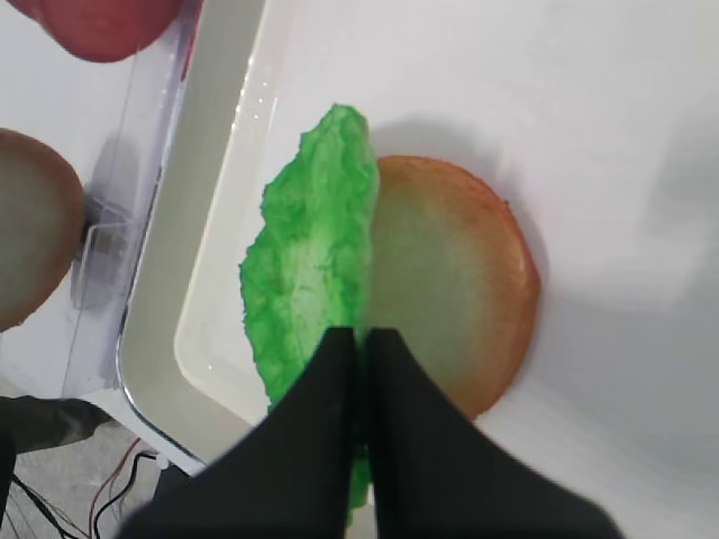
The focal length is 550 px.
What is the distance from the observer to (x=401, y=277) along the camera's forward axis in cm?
18.4

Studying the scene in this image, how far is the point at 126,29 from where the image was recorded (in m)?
0.20

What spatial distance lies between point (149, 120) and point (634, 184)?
202 mm

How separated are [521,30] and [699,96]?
2.23 inches

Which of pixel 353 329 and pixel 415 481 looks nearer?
pixel 415 481

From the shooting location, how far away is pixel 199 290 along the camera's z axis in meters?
0.25

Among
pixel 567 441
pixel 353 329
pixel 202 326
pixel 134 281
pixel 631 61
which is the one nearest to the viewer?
pixel 353 329

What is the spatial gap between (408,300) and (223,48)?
4.80 inches

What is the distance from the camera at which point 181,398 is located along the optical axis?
25.0 cm

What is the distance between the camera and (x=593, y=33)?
6.74 inches

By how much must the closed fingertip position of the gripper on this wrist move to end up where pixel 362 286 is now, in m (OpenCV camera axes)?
(0.000, -0.017, 0.004)

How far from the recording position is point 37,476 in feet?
5.54

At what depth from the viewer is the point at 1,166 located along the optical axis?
220mm

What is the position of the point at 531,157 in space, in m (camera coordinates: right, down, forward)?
(0.056, -0.031, 0.183)

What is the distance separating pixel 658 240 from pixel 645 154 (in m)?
0.03

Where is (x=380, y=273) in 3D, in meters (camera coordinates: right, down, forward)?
(0.006, 0.007, 0.187)

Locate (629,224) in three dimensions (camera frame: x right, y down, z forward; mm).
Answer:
(84, -9, 173)

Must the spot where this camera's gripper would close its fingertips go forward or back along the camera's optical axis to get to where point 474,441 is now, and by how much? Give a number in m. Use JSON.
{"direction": "back", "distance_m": 0.048}

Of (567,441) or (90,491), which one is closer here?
(567,441)

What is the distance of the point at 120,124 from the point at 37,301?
91mm

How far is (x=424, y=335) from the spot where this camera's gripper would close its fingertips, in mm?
64

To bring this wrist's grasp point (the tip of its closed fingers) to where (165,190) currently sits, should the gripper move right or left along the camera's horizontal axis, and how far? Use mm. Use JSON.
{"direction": "left", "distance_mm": 79}

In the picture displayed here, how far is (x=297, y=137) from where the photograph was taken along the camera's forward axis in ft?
0.72

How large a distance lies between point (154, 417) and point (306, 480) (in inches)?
7.84

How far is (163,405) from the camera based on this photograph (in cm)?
24.4

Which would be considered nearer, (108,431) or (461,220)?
(461,220)

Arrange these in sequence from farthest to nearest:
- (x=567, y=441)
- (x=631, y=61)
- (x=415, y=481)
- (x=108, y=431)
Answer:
1. (x=108, y=431)
2. (x=567, y=441)
3. (x=631, y=61)
4. (x=415, y=481)
